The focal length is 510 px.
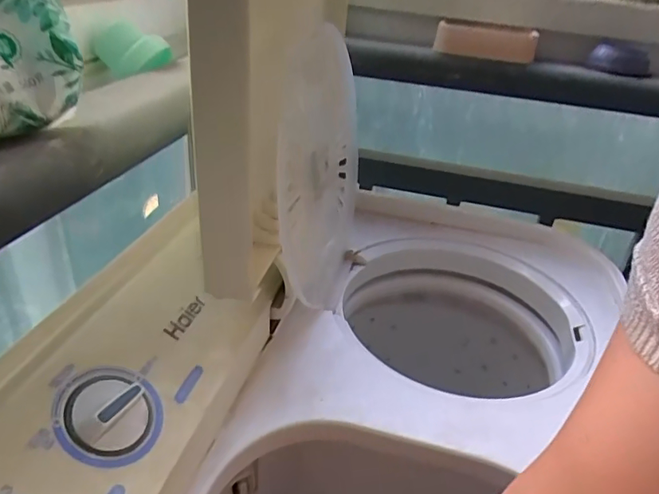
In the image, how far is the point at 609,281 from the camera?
0.56 meters

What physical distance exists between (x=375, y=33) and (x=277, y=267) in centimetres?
41.3

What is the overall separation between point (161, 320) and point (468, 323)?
42.3cm

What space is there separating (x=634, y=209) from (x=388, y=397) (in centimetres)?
48.0

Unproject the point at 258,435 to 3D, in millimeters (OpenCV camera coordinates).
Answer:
(-51, 136, 366)

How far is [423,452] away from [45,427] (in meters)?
0.25

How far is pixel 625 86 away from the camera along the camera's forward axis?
1.973 feet

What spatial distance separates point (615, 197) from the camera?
68.1 cm

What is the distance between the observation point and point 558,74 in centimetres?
59.8

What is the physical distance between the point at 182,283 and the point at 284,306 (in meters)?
0.09

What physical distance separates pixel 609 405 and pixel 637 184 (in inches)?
25.49

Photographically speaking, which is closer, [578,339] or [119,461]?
[119,461]

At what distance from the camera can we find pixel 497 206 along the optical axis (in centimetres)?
70.3

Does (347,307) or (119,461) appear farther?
(347,307)

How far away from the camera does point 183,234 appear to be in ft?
1.41

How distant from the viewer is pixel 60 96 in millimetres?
292

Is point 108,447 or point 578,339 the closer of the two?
point 108,447

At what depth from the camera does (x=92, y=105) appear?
1.164 ft

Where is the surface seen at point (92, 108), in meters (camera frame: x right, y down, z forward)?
(-0.164, -0.096, 0.352)

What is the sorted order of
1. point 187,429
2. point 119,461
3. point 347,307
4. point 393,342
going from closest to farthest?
point 119,461 < point 187,429 < point 347,307 < point 393,342

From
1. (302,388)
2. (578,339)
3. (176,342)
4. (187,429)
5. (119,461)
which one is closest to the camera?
(119,461)

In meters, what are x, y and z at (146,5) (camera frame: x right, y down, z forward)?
(-0.175, -0.230, 0.485)

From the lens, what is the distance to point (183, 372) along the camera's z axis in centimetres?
34.3
